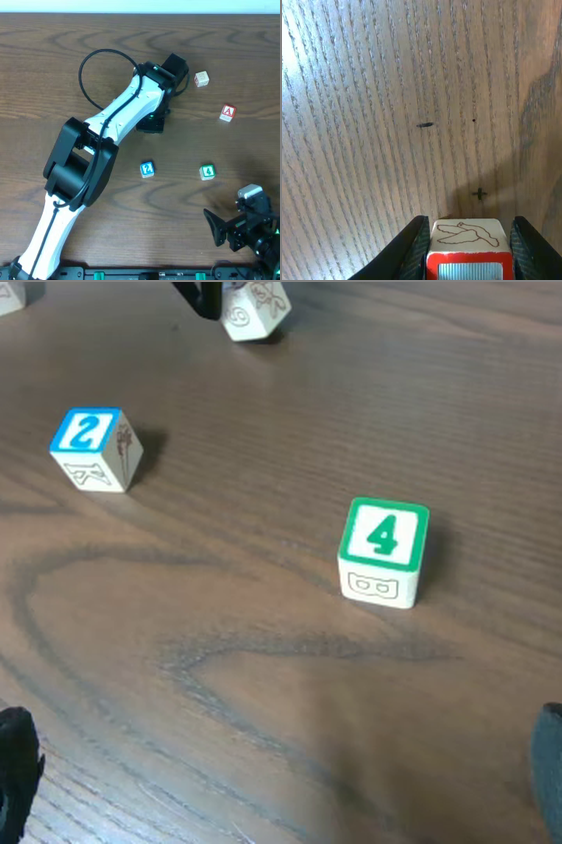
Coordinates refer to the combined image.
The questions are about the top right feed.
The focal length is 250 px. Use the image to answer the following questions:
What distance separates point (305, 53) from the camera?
0.312ft

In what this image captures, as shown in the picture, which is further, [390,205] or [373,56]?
[390,205]

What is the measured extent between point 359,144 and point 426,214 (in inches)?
1.70

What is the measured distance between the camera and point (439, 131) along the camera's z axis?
101 millimetres

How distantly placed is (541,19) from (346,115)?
7.8 cm

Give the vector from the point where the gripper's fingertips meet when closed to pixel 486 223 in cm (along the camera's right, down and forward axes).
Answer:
(1.0, 0.1, 0.9)

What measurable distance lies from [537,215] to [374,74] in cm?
9.3

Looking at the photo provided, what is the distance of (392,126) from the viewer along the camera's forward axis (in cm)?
10.2

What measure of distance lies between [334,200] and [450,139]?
0.059 meters

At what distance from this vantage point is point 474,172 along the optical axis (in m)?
0.105

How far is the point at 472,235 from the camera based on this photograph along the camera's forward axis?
0.308 ft

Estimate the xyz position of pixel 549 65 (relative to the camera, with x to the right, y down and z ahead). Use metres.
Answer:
(0.046, -0.027, 0.084)

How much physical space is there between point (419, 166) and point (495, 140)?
33mm

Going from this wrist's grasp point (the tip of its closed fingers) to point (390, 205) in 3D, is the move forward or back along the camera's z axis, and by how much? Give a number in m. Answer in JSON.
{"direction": "forward", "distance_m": 0.023}

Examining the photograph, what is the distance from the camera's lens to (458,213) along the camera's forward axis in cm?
11.4

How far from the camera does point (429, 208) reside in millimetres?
115

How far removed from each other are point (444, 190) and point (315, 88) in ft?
0.208

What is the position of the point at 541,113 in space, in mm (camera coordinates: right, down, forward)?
(46, -10, 91)

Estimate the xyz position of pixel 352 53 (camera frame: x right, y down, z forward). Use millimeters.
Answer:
(-24, -30, 93)

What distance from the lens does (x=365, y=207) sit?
11.9 centimetres

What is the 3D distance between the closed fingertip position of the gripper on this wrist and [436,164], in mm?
28

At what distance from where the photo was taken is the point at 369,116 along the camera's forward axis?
0.102 meters

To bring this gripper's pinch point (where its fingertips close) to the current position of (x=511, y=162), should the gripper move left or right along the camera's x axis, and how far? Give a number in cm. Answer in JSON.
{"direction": "right", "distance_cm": 2.1}

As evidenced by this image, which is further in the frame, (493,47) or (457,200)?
(457,200)
